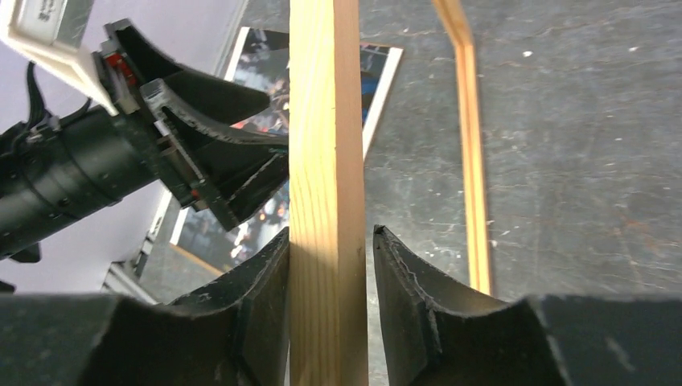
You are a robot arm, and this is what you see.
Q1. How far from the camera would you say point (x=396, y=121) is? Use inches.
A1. 18.2 inches

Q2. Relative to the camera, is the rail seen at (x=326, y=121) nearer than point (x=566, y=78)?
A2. yep

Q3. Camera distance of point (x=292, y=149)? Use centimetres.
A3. 12.9 centimetres

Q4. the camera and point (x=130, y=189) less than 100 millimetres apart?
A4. nope

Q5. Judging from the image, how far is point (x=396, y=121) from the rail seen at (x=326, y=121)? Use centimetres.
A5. 35.5 centimetres

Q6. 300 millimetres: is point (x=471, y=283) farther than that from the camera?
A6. yep

